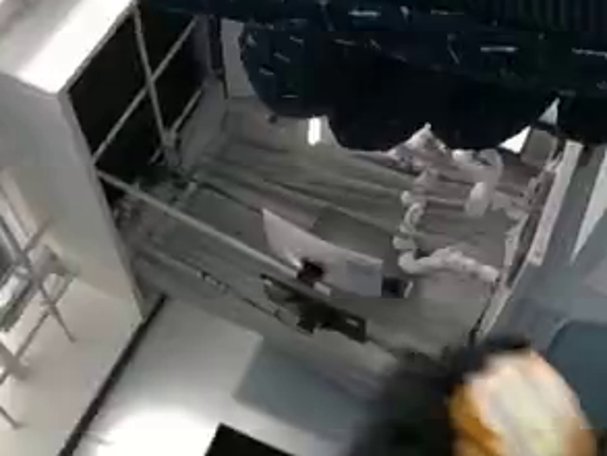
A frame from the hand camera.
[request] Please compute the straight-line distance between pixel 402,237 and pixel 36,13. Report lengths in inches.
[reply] 81.8in
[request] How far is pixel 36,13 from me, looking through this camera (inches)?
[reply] 118.8in
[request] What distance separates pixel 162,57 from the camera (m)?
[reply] 4.362m
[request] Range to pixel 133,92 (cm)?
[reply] 418.2cm
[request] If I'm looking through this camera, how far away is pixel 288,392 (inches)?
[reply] 167.8in
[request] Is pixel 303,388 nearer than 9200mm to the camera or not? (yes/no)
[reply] yes
